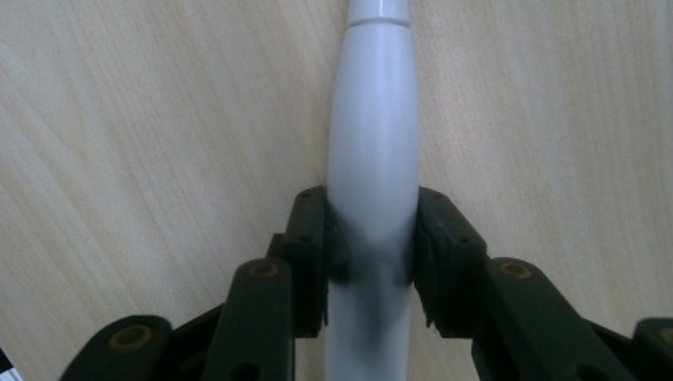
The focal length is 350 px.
In the depth comparison of the spot at pixel [624, 100] and the toothbrush at [373, 143], the closer one is the toothbrush at [373, 143].
As far as I can tell, the spot at pixel [262, 240] is 11.6 cm from the camera.
The distance between the lens and the spot at pixel [186, 127] is 10.6 cm.
Of the spot at pixel [534, 275] and the spot at pixel [289, 202], the camera is farther from the spot at pixel [289, 202].
From where the picture was taken, the spot at pixel [40, 146] is about 10.7 cm away.
Measured in 3D, the distance from the spot at pixel [40, 146] to the toothbrush at [373, 143] is 10.5 cm.
